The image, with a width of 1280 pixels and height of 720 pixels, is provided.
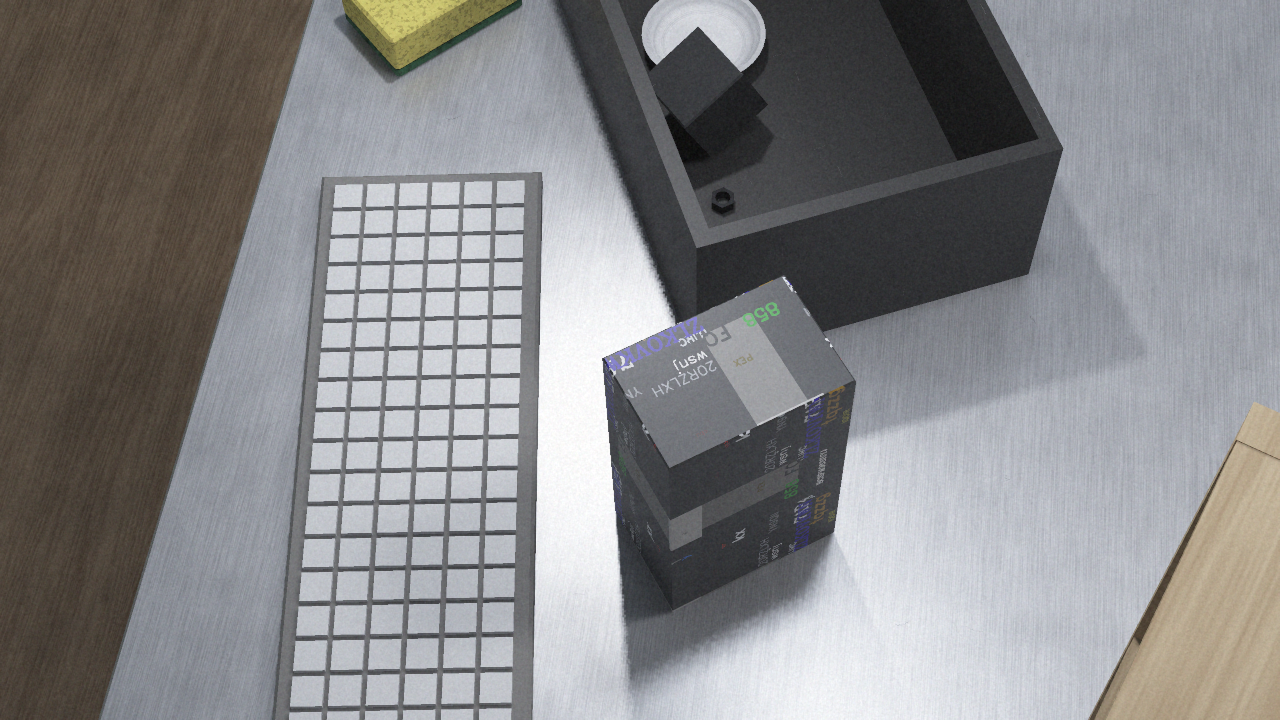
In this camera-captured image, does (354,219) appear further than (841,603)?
Yes

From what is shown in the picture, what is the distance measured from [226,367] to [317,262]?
79mm

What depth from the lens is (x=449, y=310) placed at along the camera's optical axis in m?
1.063

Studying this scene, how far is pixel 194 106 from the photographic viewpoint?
6.922ft

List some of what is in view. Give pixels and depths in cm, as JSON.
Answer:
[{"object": "keyboard", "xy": [417, 454], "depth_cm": 101.7}, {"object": "box", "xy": [727, 440], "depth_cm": 85.2}]

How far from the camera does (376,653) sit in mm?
960

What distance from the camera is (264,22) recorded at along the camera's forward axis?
2.169 meters

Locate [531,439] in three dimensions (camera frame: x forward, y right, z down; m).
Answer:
(1.023, -0.059, 0.043)

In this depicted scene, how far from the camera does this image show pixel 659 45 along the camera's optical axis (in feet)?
3.825

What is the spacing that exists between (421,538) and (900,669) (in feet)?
0.843

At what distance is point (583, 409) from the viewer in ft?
3.438

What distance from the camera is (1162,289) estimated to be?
3.536ft

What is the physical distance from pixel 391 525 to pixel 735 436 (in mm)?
232

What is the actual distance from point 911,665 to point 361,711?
0.280 meters

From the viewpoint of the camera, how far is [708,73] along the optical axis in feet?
3.570

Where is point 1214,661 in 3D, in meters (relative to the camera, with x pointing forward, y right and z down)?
(0.588, 0.179, 0.094)

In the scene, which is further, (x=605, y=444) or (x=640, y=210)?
(x=640, y=210)
